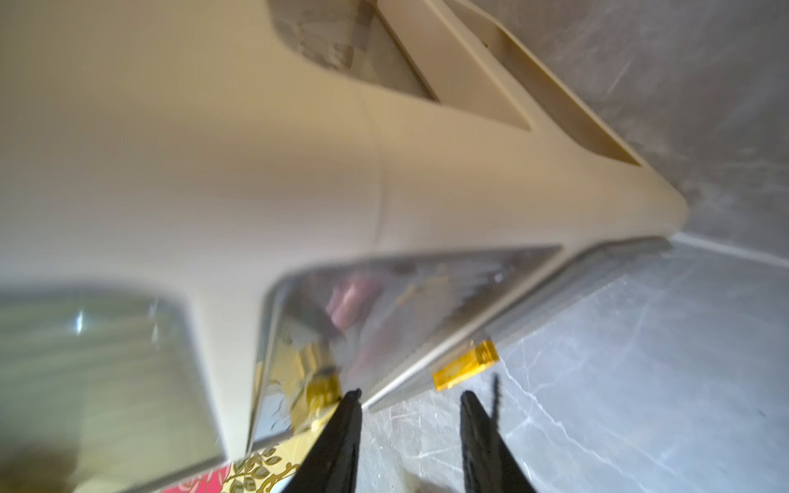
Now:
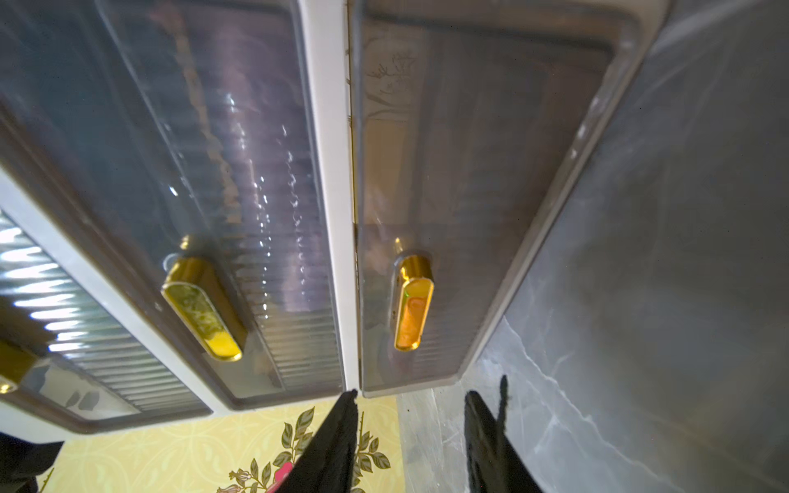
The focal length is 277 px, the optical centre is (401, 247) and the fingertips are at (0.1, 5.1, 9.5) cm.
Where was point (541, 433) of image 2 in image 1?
[515, 426]
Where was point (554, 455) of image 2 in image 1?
[525, 440]
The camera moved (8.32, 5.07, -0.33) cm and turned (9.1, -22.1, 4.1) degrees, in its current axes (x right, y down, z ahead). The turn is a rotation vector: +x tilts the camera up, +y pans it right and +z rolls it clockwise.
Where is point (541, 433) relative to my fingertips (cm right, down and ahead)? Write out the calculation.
In image 1: (515, 426)
Lens distortion: small
With the camera's turn undone = (515, 426) rotated by (-9.1, 22.1, -4.1) degrees = (734, 559)
Disparity in x = 734 − 541 = 193 px
Pixels from centre = 734 − 401 = 333 px
Depth = (focal length × move right − pixels from centre × move ahead) / disparity = (277 × 8.32 − 333 × (-0.33)) / 193 = (2304.64 − (-109.89)) / 193 = 2414.53 / 193 = 12.5 cm
Right of the camera ≈ 6.3 cm
Down from the camera ≈ 7.8 cm
From the fingertips = (right, down, depth) − fingertips = (6.3, 7.8, 12.5) − (0.1, 5.1, 9.5) = (6.2, 2.7, 3.0) cm
If I closed now, would that point be between the fingertips? no
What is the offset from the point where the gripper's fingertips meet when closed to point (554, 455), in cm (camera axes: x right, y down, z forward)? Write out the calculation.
In image 1: (525, 440)
Lens distortion: small
With the camera's turn undone = (525, 440) rotated by (-9.1, 22.1, -4.1) degrees = (761, 590)
Disparity in x = 761 − 554 = 207 px
Pixels from centre = 761 − 401 = 360 px
Depth = (focal length × move right − pixels from centre × move ahead) / disparity = (277 × 8.32 − 360 × (-0.33)) / 207 = (2304.64 − (-118.8)) / 207 = 2423.44 / 207 = 11.7 cm
Right of the camera ≈ 6.5 cm
Down from the camera ≈ 8.2 cm
From the fingertips = (right, down, depth) − fingertips = (6.5, 8.2, 11.7) − (0.1, 5.1, 9.5) = (6.4, 3.1, 2.2) cm
If I closed now, would that point be between the fingertips? no
